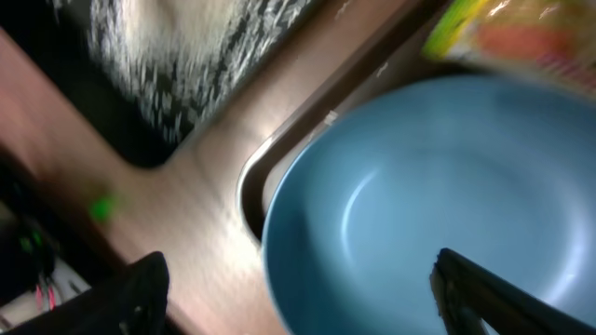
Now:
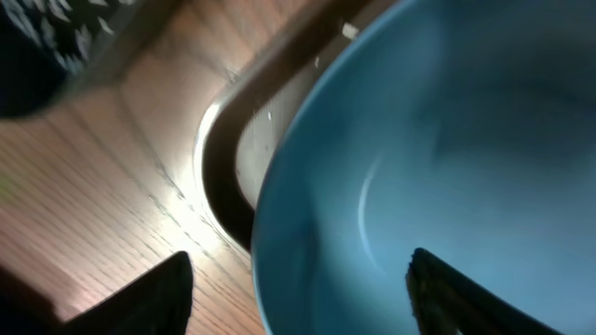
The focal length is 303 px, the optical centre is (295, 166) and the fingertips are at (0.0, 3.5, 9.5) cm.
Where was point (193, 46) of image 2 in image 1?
[239, 124]
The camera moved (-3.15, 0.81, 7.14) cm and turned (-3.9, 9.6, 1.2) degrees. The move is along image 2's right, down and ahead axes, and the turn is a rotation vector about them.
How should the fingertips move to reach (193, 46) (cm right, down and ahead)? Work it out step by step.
In image 1: (239, 124)
Lens distortion: small
With the camera's turn undone = (239, 124) rotated by (3.9, -9.6, -1.2) degrees = (182, 102)
Disparity in y = 102 - 46 = 56 px
Pixels from centre = 102 - 166 = -64 px
Depth = (focal length · move down - pixels from centre · move ahead) / disparity = (303 · 0.81 - (-64) · 7.14) / 56 = (245.43 - (-456.96)) / 56 = 702.39 / 56 = 12.5 cm
Right of the camera = (x - centre x) · depth / focal length = (193 - 295) · 12.5 / 303 = -4.2 cm
Down from the camera = (y - centre y) · depth / focal length = (46 - 166) · 12.5 / 303 = -5.0 cm
From the fingertips = (right, down, depth) - fingertips = (-4.2, -5.0, 12.5) - (0.0, 3.5, 9.5) = (-4.2, -8.5, 3.0) cm
Between the fingers? no
